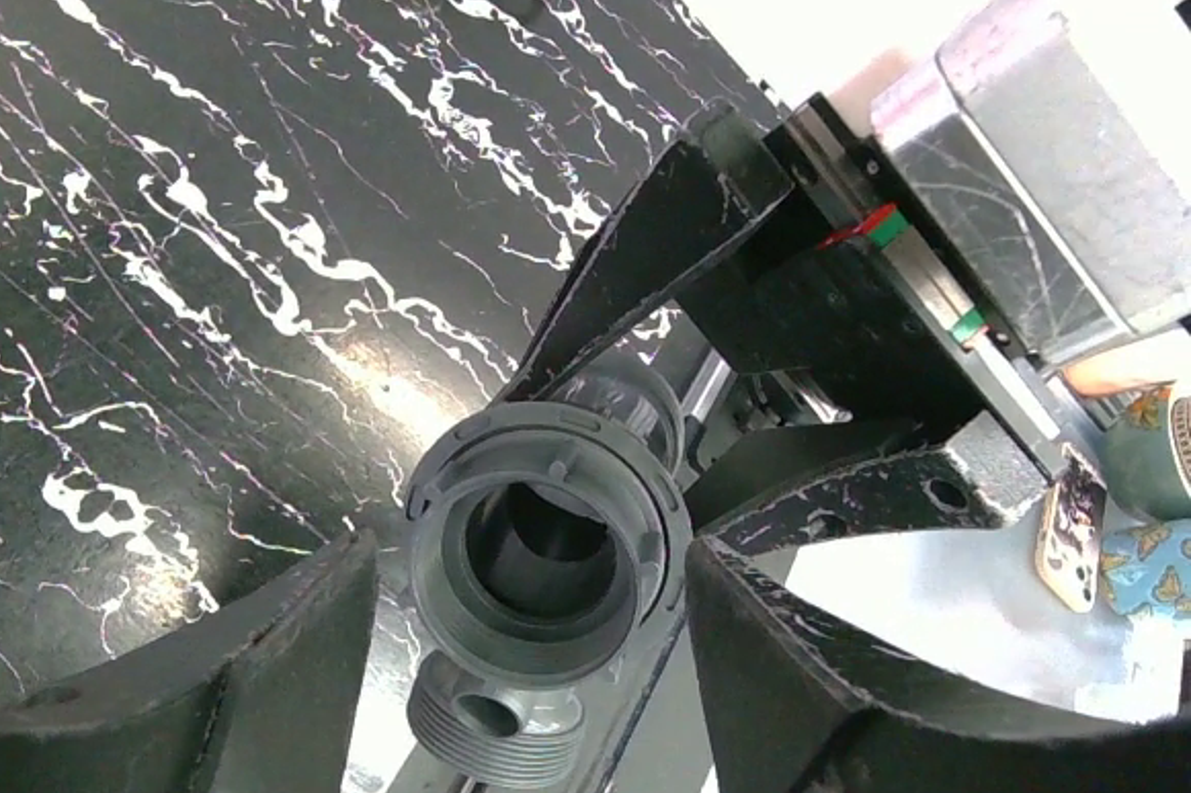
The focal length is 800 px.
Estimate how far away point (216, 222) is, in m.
0.396
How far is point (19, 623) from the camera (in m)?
0.315
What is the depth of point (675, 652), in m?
0.466
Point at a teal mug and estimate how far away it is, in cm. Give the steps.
Position in the image: (1146, 445)
Opposite edges: (1146, 392), (1146, 515)
Apparent size = 515 − 392 = 123 px
Real size ≈ 11.5 cm
Depth = focal length × real size / apparent size = 800 × 11.5 / 123 = 74.8 cm
